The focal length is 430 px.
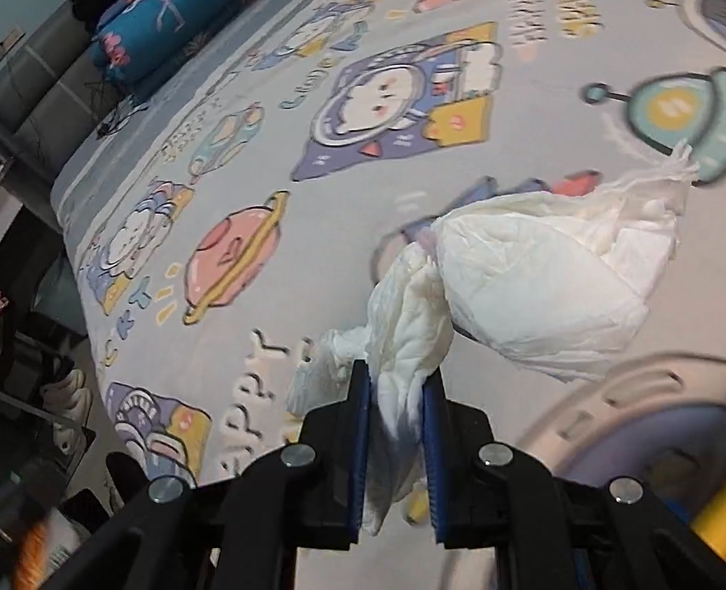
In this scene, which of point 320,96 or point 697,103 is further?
point 320,96

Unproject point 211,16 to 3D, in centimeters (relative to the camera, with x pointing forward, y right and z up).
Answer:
(130.5, -59.6, 103.1)

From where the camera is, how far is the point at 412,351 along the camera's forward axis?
116 millimetres

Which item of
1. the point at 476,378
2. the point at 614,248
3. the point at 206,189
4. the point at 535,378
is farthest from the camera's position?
the point at 206,189

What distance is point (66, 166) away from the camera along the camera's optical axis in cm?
150.8

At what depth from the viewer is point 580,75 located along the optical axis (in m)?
0.344

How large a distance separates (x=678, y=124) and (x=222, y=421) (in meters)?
0.467

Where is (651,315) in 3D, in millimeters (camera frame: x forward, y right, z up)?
(222, 176, -16)

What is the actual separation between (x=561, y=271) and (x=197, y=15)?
166.3 centimetres

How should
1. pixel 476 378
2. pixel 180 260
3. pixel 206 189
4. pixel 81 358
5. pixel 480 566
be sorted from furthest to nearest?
pixel 81 358 > pixel 206 189 > pixel 180 260 > pixel 476 378 > pixel 480 566

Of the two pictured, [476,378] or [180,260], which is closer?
[476,378]

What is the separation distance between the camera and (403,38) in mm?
560

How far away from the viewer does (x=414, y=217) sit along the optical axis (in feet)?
1.212

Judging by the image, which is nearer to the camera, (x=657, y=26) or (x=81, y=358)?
(x=657, y=26)

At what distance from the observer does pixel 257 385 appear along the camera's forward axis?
36.0 centimetres

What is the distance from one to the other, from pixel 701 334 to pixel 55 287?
1.900m

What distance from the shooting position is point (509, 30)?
1.438ft

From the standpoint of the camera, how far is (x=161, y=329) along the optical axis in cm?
48.7

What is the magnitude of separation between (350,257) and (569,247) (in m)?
0.300

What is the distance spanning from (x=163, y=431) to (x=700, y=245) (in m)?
0.493

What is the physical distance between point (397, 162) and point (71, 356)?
71.60 inches

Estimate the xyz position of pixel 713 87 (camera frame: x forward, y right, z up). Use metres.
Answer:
(0.256, 0.314, 0.182)

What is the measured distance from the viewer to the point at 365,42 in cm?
62.0
